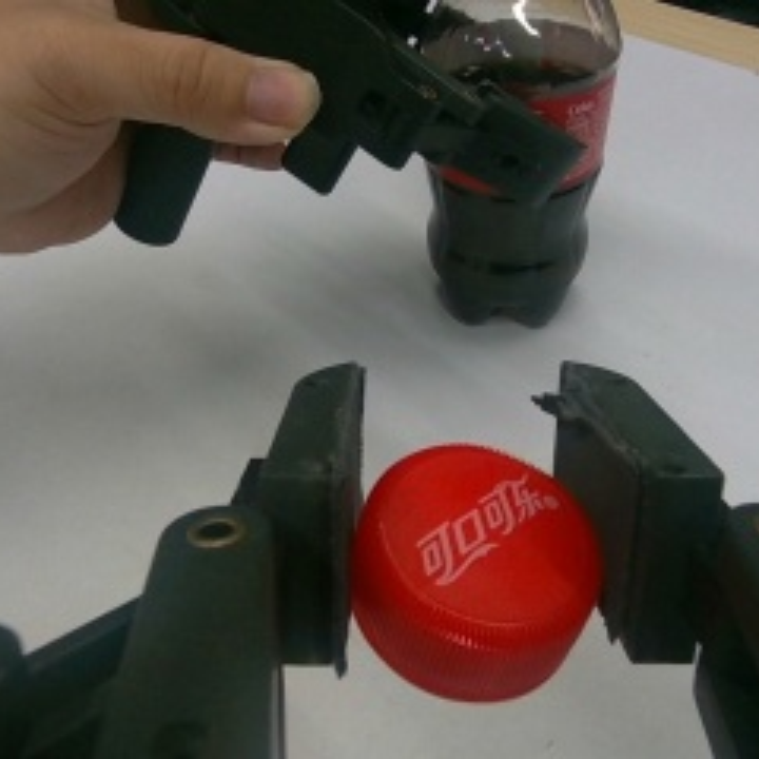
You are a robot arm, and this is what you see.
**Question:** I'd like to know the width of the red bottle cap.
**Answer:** about 2.8 cm

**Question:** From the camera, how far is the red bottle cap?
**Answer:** about 7.9 cm

